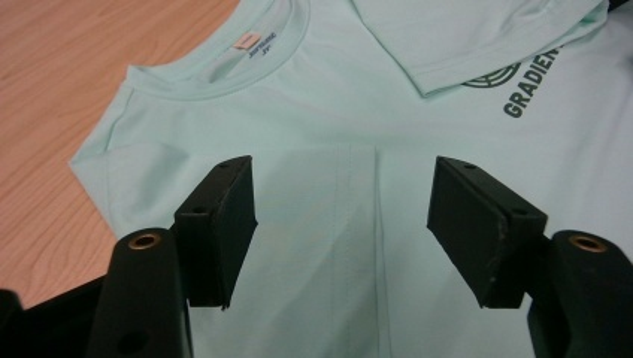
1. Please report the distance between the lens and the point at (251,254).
14.4 cm
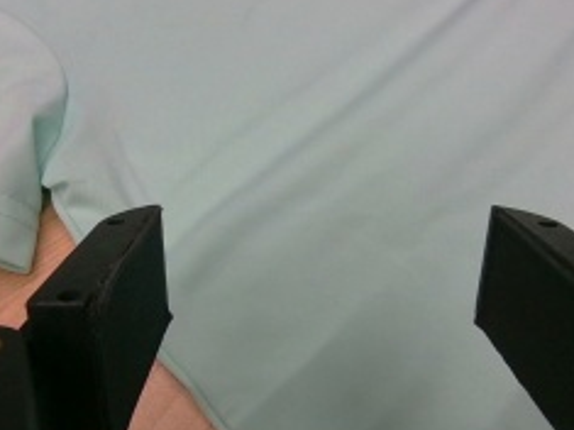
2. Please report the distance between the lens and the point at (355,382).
13.5 cm
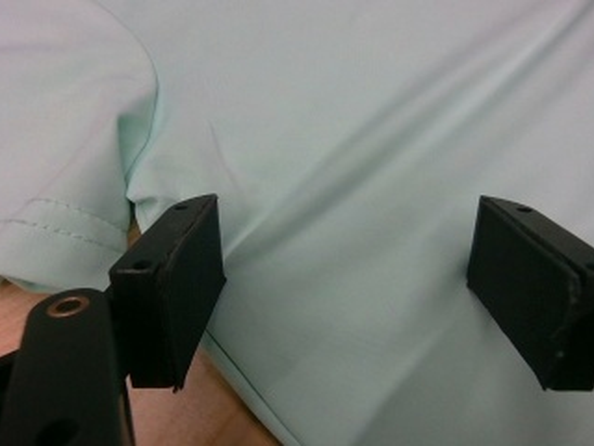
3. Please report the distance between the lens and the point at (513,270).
8.6 cm
